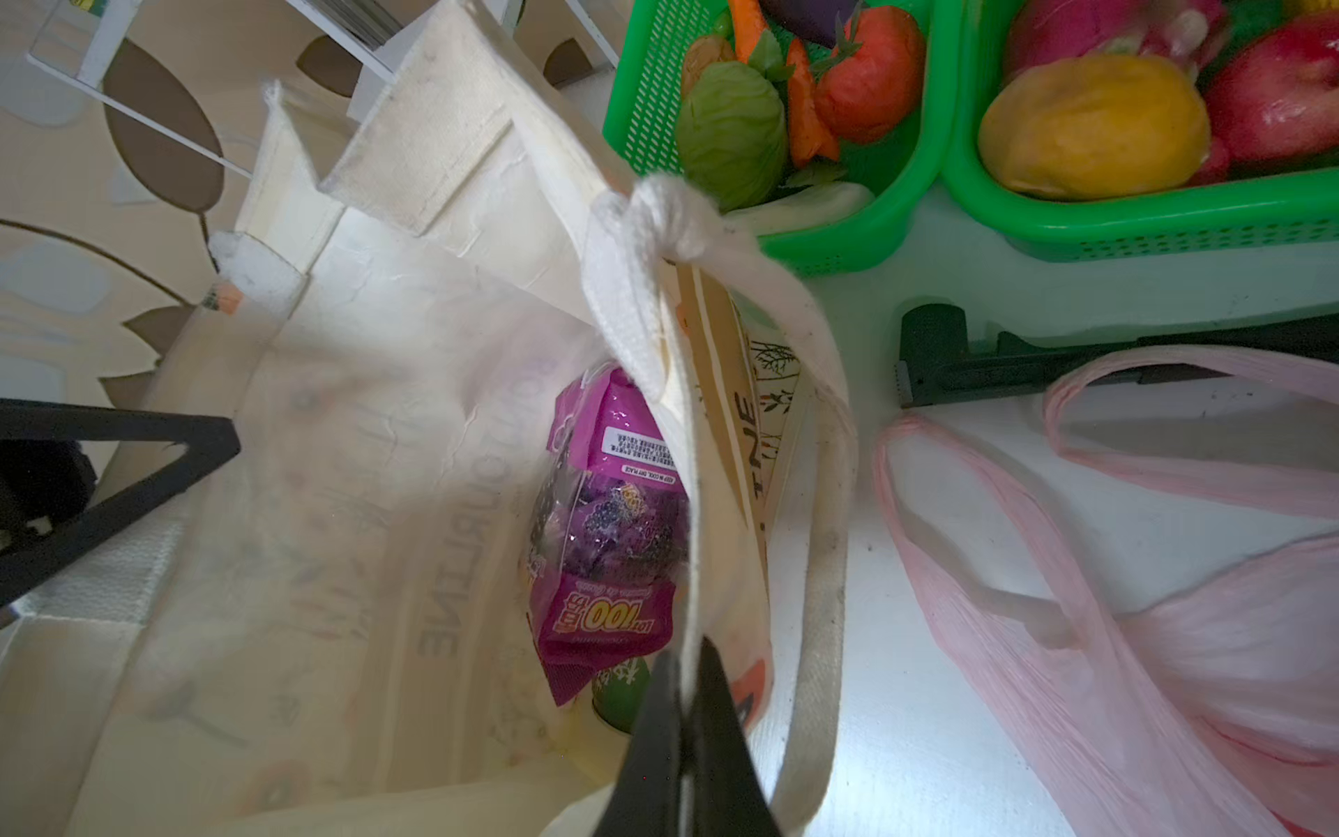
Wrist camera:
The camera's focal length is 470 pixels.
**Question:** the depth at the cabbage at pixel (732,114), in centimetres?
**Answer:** 32.2 centimetres

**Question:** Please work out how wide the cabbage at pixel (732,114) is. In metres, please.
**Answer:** 0.079 metres

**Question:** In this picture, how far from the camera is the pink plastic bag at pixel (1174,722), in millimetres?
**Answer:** 196 millimetres

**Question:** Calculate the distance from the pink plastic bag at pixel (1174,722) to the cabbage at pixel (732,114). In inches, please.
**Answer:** 14.9 inches

